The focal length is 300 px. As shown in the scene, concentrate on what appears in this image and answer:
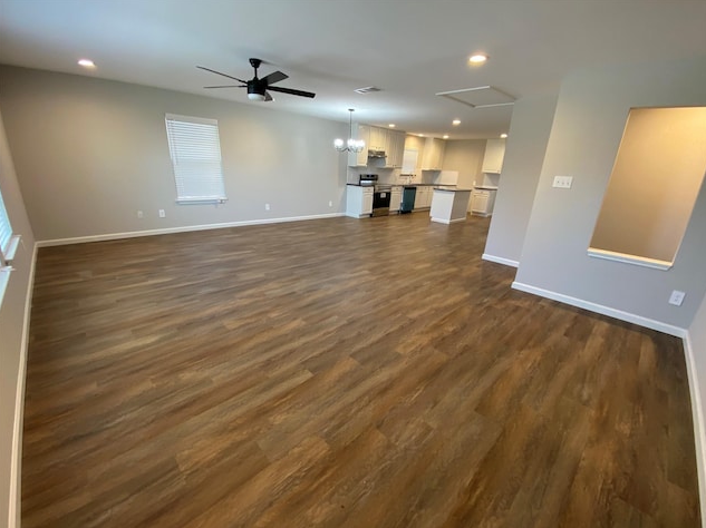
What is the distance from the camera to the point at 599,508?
132cm

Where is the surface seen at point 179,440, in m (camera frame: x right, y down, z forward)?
(-0.89, 0.91, 1.53)

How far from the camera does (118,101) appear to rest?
14.4 ft

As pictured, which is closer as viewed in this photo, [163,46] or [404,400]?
[404,400]

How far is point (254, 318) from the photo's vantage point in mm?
2717

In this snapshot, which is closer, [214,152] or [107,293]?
[107,293]

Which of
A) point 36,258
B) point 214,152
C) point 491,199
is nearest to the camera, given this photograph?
point 36,258

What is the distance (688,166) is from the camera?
3253mm

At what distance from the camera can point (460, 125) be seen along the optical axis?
6646 mm

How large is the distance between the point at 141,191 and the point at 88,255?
139 centimetres

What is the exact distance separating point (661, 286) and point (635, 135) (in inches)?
76.6

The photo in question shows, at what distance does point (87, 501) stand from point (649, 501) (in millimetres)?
2469

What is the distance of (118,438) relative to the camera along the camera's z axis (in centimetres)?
152

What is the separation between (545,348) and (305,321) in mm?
2076

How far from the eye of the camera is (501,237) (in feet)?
15.1

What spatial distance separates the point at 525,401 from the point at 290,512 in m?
1.53

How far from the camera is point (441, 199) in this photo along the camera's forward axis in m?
7.72

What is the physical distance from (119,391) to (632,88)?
4639 millimetres

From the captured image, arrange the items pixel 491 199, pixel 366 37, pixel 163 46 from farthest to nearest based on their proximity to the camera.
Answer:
pixel 491 199 → pixel 163 46 → pixel 366 37

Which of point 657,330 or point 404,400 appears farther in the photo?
point 657,330

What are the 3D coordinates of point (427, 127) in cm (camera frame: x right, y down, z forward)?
(186, -339, 733)

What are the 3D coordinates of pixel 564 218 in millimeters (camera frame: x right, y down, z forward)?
(2298, -491, 3202)

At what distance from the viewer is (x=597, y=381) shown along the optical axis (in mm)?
2115
